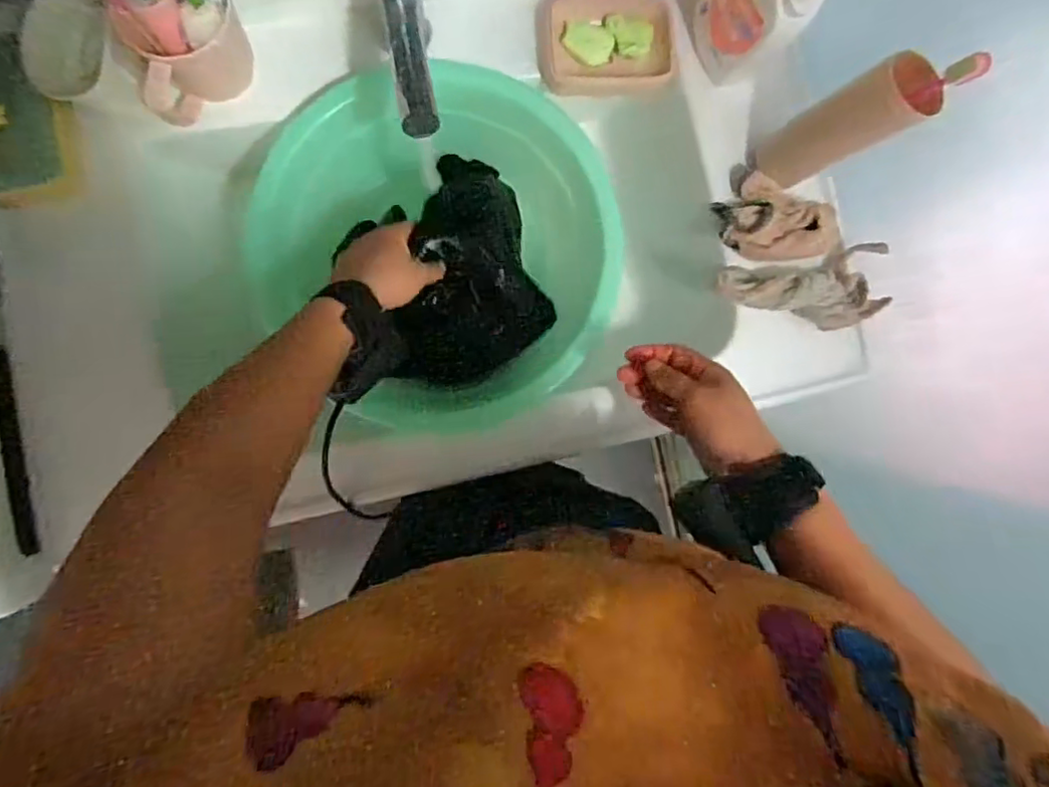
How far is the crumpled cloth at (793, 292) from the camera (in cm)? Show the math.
Endpoints: (717, 283), (888, 253)
True size ≈ 16.7 cm
Apparent size = √((888 − 717)² + (283 − 253)²) = 174 px
Focal length ≈ 620 px
Depth = focal length × true size ÷ apparent size = 620 × 16.7 ÷ 174 = 59.5 cm
